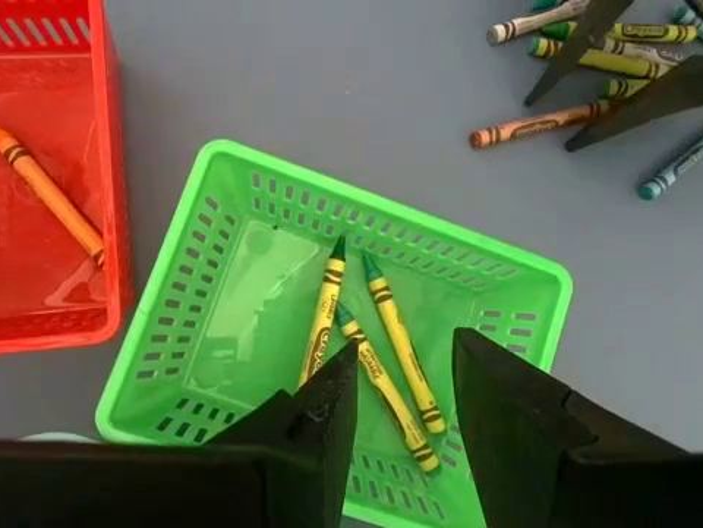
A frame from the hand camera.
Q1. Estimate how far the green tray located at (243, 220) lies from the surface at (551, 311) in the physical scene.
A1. 5.6 in.

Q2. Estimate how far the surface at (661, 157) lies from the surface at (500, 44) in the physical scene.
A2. 4.3 in.

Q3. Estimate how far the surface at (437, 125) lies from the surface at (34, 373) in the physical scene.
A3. 8.9 in.

